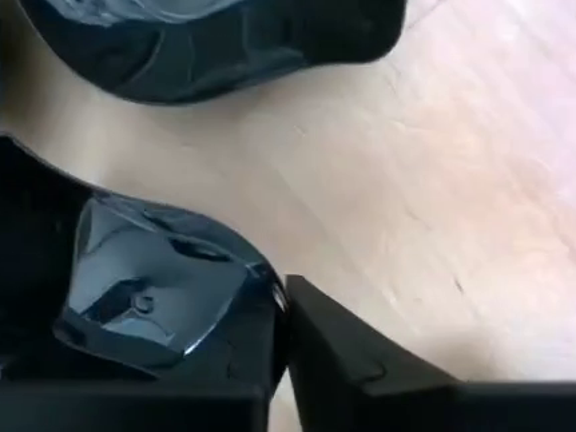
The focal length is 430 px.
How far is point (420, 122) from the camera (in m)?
0.11
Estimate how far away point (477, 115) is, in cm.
11.1
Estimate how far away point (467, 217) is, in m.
0.12
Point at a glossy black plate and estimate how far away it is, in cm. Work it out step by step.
Position in the image: (171, 38)
Opposite edges: (46, 40), (396, 40)
Size in pixels = 396 - 46 = 350 px
Actual size ≈ 8.2 cm
Distance = focal length * actual size / size in pixels = 430 * 8.2 / 350 = 10.1 cm
